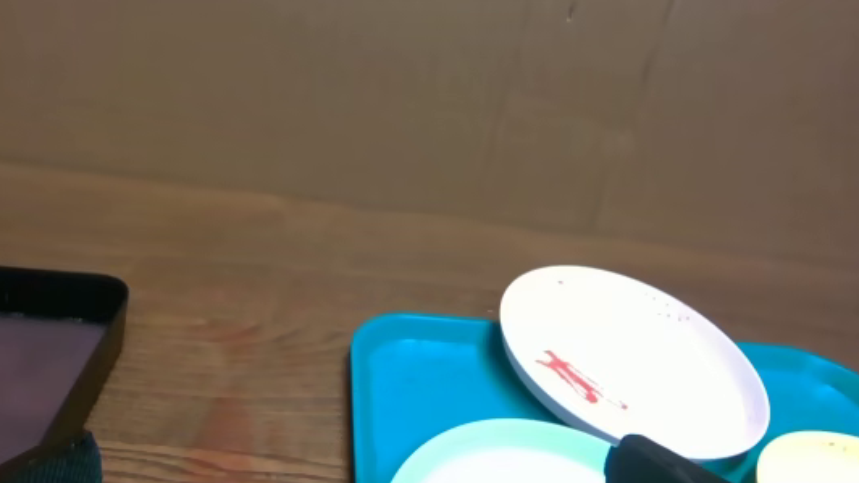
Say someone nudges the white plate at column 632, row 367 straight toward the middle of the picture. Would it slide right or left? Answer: left
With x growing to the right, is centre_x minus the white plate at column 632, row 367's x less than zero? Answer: yes
